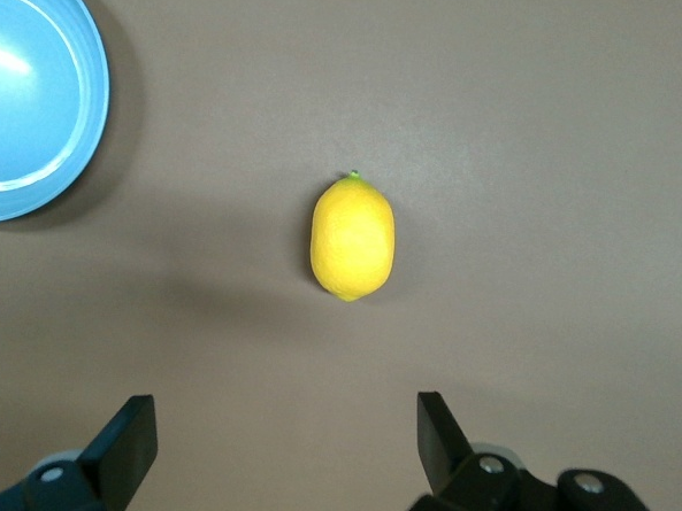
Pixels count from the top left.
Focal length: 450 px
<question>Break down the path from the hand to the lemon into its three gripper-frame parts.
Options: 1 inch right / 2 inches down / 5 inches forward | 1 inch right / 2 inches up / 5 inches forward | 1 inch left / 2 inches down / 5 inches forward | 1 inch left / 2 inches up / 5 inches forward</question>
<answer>1 inch right / 2 inches up / 5 inches forward</answer>
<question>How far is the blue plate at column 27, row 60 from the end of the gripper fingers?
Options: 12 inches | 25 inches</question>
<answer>12 inches</answer>
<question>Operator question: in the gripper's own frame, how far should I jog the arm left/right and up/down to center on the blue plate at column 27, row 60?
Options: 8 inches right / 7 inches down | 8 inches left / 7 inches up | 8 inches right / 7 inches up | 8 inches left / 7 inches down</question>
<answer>8 inches left / 7 inches up</answer>
